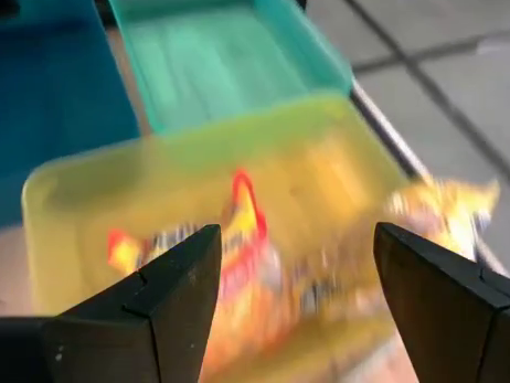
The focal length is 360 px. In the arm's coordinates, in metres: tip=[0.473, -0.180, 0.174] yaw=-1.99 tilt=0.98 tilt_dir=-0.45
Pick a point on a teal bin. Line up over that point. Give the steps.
Teal bin: pixel (231, 53)
Where the gripper would land: (277, 353)
Offset right in the image ≈ -0.053 m
Offset up in the image ≈ 0.320 m
Image right, in the arm's axes = (cos(yaw), sin(yaw)) = (cos(-1.99), sin(-1.99)) = (-0.407, -0.913)
Image up, in the arm's axes = (-sin(yaw), cos(yaw)) = (0.913, -0.407)
Move = offset right · image right + offset up · image up = -0.053 · (-0.407, -0.913) + 0.320 · (0.913, -0.407) = (0.314, -0.082) m
New position = tip + move = (0.473, -0.180) + (0.314, -0.082) = (0.787, -0.262) m
Length of the move = √(0.314² + (-0.082)²) = 0.325 m
Lined up before moving (within 0.02 m)? 0.325 ≥ 0.02, so no
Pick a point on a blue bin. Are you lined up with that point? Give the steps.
Blue bin: pixel (27, 105)
Where the gripper would land: (277, 353)
Offset right in the image ≈ -0.250 m
Offset up in the image ≈ 0.219 m
Image right, in the arm's axes = (cos(yaw), sin(yaw)) = (cos(-1.99), sin(-1.99)) = (-0.407, -0.913)
Image up, in the arm's axes = (-sin(yaw), cos(yaw)) = (0.913, -0.407)
Move = offset right · image right + offset up · image up = -0.250 · (-0.407, -0.913) + 0.219 · (0.913, -0.407) = (0.302, 0.139) m
New position = tip + move = (0.473, -0.180) + (0.302, 0.139) = (0.775, -0.041) m
Length of the move = √(0.302² + 0.139²) = 0.332 m
Lined up (within 0.02 m)? 0.332 ≥ 0.02, so no
